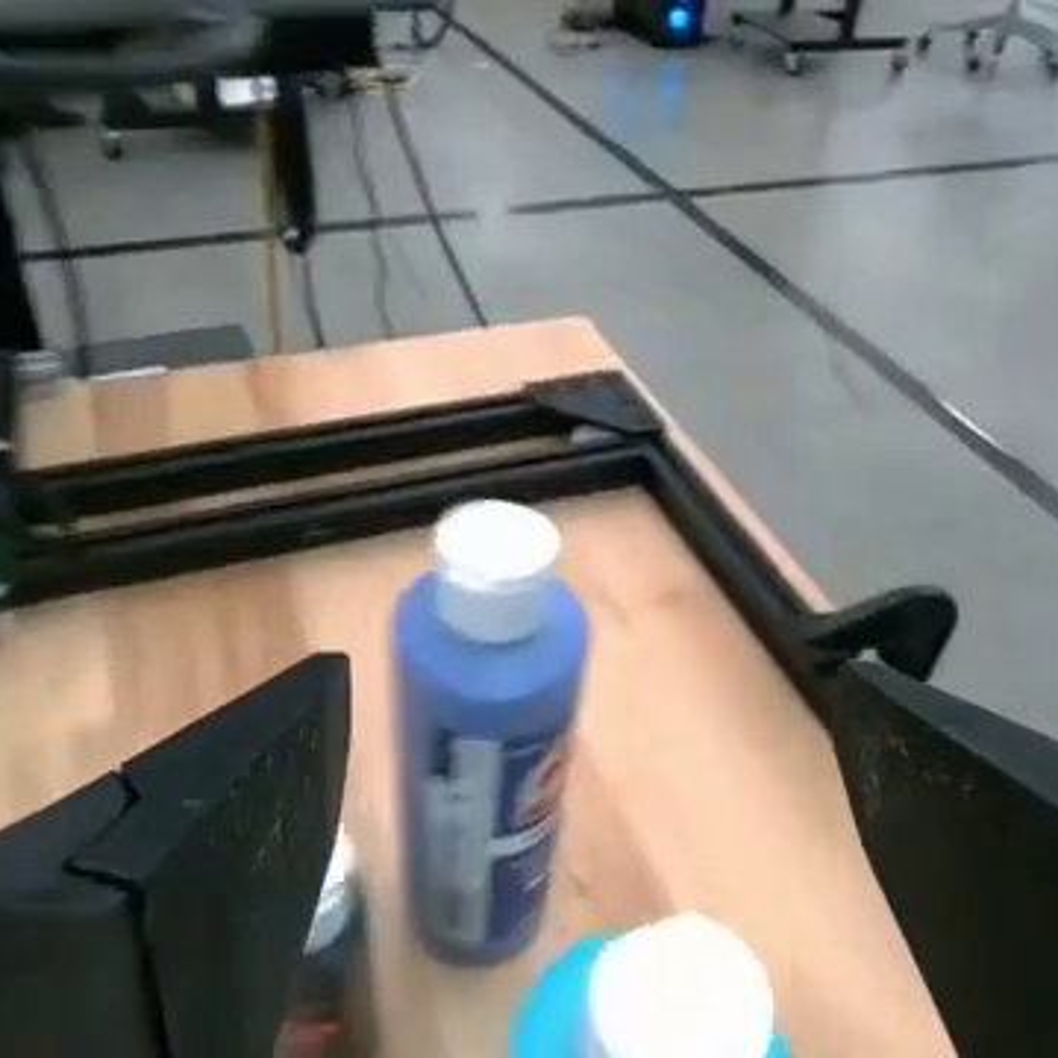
The span of the tall purplish bottle at pixel (x=492, y=618) from edge to edge is 0.04 m.
The estimated depth of the white cap at pixel (x=680, y=1003) from the camera is 0.14 m.
As the crow flies, the white cap at pixel (x=680, y=1003) to the tall purplish bottle at pixel (x=492, y=618) is 0.10 m.
